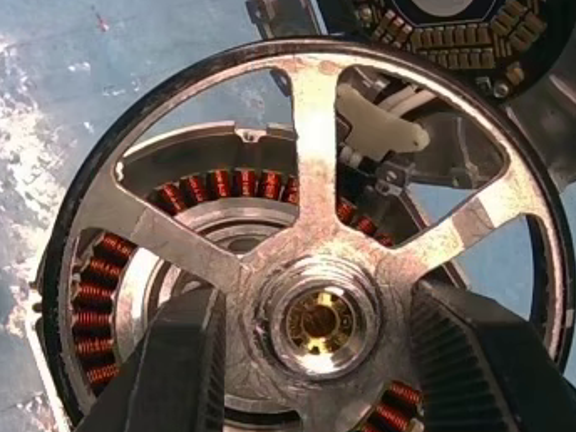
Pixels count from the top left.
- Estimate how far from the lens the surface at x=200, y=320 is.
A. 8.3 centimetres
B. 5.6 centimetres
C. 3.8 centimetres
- A.
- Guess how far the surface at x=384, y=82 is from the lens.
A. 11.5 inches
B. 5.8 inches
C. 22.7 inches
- B.
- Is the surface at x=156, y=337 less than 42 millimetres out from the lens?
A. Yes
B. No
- B.
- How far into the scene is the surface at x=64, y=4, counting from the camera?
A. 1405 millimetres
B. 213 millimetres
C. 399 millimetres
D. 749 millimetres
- B.
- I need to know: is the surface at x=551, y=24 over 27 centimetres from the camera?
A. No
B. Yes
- A.
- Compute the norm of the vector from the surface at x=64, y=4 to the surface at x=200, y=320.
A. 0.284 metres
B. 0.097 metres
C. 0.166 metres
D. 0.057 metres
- C.
